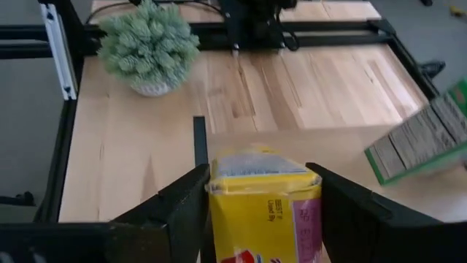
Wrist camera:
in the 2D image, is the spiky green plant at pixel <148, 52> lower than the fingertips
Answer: No.
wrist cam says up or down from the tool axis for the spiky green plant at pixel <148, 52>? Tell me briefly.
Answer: Up, in its own frame.
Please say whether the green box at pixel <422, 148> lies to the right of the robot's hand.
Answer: Yes
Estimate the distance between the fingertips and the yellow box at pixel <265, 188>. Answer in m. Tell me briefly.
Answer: The gap is 0.034 metres.
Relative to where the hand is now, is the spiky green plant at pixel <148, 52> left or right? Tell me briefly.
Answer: That's left.
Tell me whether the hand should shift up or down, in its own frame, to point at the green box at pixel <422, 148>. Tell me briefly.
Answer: The gripper should go down.
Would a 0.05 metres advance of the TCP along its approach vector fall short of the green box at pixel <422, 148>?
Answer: Yes
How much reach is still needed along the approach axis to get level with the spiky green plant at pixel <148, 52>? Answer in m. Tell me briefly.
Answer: Approximately 0.271 metres.
